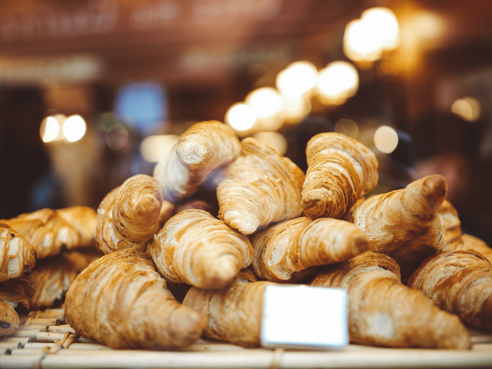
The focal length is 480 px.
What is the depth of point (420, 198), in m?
0.383
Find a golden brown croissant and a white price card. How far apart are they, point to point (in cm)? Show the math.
Golden brown croissant: at (391, 306), depth ≈ 36.1 cm
White price card: at (304, 317), depth ≈ 36.6 cm
Difference in the image plane ≈ 6.6 cm
Depth difference = 36.6 − 36.1 = 0.5 cm
Distance = √(difference in the image plane² + depth difference²) = √(6.6² + 0.5²) = 6.6 cm
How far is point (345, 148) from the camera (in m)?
0.469
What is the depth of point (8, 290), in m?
0.465
